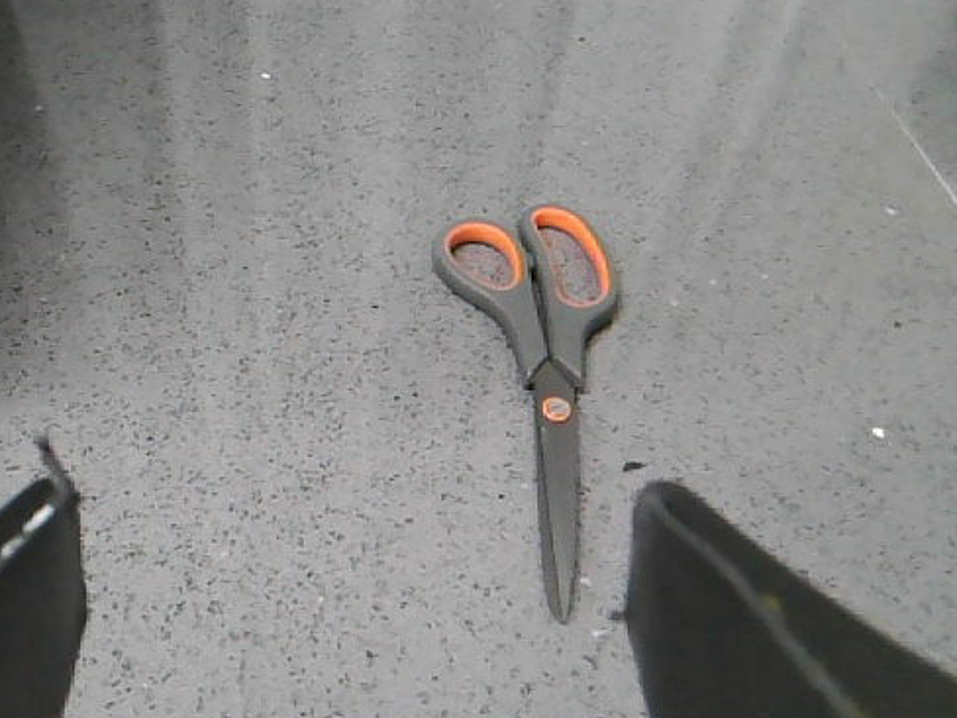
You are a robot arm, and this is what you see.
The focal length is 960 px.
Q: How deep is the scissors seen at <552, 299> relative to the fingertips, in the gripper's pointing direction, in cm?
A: 26.4 centimeters.
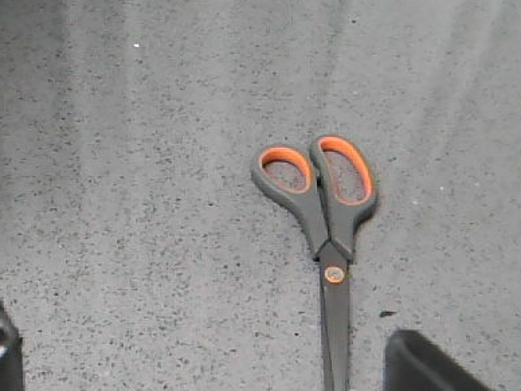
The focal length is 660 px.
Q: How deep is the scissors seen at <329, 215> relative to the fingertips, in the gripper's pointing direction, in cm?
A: 25.5 centimeters.
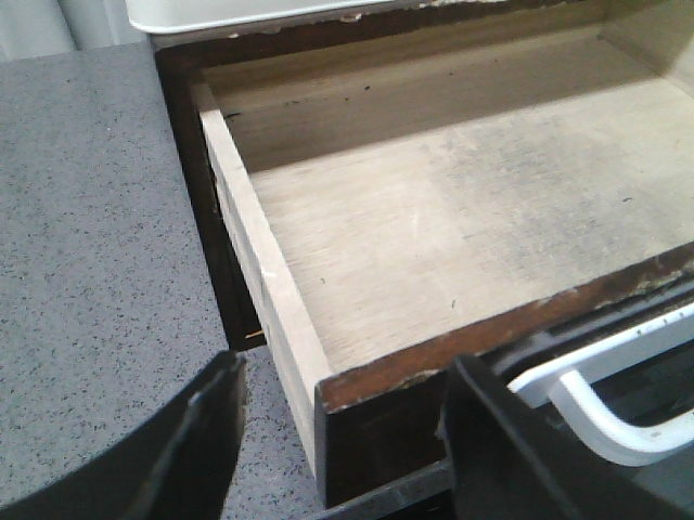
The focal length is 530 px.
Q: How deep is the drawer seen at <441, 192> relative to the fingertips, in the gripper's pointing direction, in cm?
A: 19.3 centimeters.
